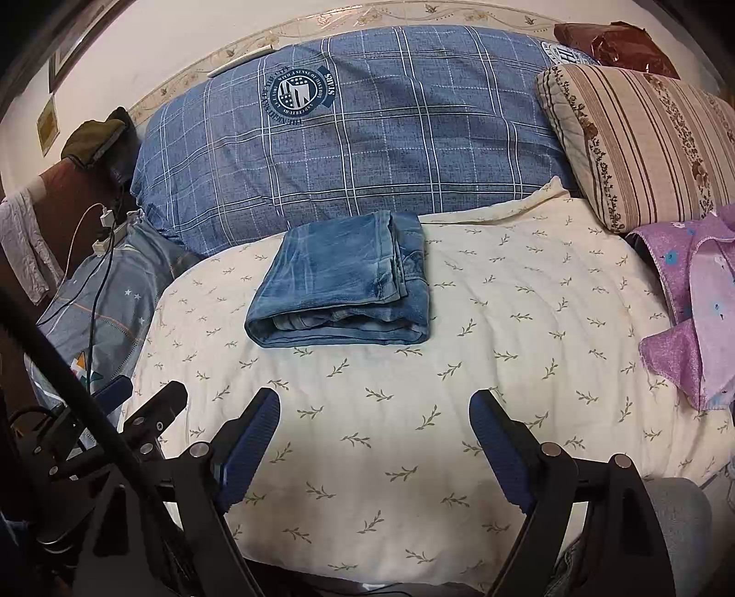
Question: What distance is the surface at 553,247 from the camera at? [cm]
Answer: 38.1 cm

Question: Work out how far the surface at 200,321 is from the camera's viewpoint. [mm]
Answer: 401 mm

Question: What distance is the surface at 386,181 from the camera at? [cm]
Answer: 50.1 cm

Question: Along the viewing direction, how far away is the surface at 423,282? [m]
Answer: 0.319 m

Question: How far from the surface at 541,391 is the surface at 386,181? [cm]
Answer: 44.7 cm

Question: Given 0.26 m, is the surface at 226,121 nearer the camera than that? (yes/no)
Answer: no

